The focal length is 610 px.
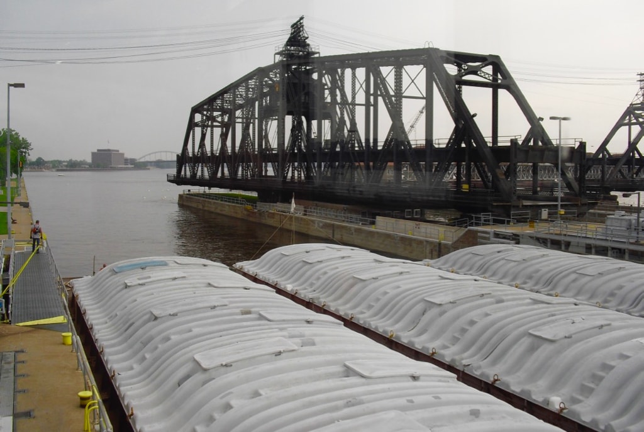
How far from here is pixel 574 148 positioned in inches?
1391

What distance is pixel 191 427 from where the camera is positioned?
6.76 m

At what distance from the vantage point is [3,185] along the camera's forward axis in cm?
7725

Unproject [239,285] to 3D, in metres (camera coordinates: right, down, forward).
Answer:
(-1.71, 1.45, 12.60)

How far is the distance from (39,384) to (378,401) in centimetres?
573

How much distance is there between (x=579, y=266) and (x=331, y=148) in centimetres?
3893

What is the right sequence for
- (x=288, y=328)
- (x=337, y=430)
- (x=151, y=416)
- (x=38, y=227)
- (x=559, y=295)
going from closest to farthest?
1. (x=337, y=430)
2. (x=151, y=416)
3. (x=288, y=328)
4. (x=559, y=295)
5. (x=38, y=227)

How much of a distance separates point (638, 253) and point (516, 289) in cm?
1443

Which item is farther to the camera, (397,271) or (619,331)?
(397,271)

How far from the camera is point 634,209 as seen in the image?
139 ft

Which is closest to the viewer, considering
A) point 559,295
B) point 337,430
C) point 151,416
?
point 337,430

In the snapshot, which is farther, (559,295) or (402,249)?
(402,249)

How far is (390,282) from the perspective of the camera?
14.4 m

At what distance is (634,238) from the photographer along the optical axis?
2550 cm

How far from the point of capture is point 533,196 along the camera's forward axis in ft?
119

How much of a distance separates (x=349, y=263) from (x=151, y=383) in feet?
29.9

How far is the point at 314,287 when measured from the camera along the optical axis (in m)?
16.3

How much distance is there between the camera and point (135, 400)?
8148mm

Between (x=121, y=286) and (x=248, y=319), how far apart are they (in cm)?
518

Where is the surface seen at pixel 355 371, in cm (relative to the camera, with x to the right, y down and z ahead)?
(40, 185, 721)

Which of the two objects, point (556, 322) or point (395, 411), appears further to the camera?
point (556, 322)

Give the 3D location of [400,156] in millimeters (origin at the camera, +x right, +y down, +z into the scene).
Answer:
(5857, -4422, 45469)

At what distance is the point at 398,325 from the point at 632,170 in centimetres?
5802
